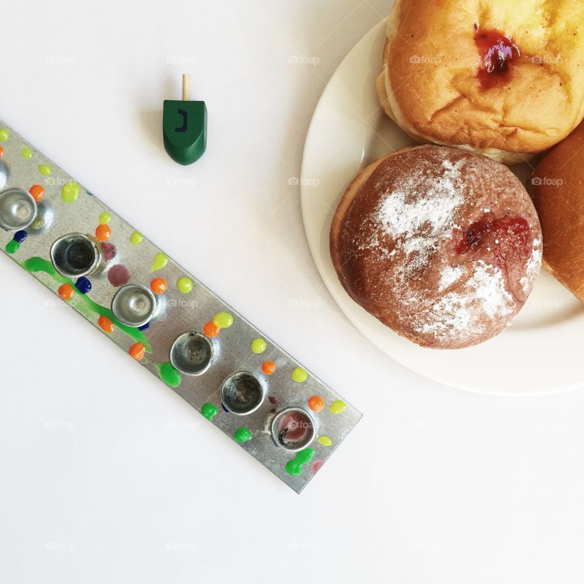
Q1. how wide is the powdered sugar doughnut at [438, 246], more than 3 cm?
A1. yes

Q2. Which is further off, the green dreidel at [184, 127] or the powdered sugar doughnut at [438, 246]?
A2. the green dreidel

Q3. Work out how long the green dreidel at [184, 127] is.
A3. 4.0 cm

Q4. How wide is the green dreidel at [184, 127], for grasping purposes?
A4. 2.0 cm

